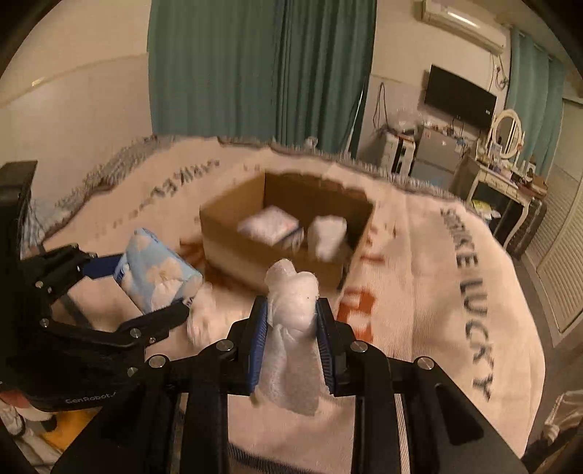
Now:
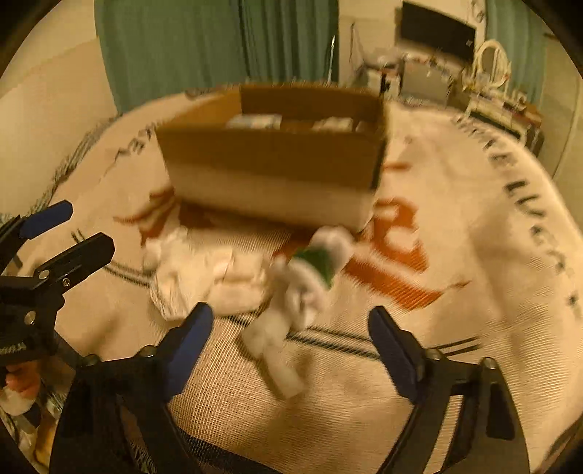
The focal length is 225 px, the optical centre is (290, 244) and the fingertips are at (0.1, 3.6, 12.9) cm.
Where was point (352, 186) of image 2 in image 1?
[325, 286]
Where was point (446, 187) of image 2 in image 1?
[409, 282]
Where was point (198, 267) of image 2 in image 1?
[220, 321]
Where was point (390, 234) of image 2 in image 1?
[349, 317]
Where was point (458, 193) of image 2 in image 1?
[417, 288]
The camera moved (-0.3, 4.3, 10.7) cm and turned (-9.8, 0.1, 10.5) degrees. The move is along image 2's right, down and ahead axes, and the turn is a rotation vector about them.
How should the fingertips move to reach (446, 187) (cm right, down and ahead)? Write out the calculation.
Match in image 1: (409, 282)
Lens distortion: too large to triangulate
Depth by eye ≈ 23.8 cm
Right of the camera ≈ 20.6 cm
Down from the camera ≈ -7.5 cm
From the fingertips = (right, down, depth) − fingertips = (20.6, -7.5, 23.8) − (0.1, 3.6, 12.9) = (20.5, -11.1, 10.9) cm
If I closed now, would that point be between the fingertips? no
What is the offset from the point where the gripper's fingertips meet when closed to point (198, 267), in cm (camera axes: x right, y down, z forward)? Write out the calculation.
Match in image 1: (220, 321)
Lens distortion: small
Without the rotation = (220, 321) rotated by (9.8, -0.1, -10.5) degrees = (234, 291)
Parallax in x = 234 − 198 = 36 px
Pixels from centre = 234 − 290 = -56 px
Depth = (focal length × move right − pixels from centre × move ahead) / parallax = (225 × (-0.3) − (-56) × 10.7) / 36 = (-67.5 − (-599.2)) / 36 = 531.7 / 36 = 14.8 cm
Right of the camera ≈ -6.5 cm
Down from the camera ≈ 1.6 cm
From the fingertips = (right, down, depth) − fingertips = (-6.5, 1.6, 14.8) − (0.1, 3.6, 12.9) = (-6.6, -2.0, 1.9) cm
If I closed now, would that point be between the fingertips? no
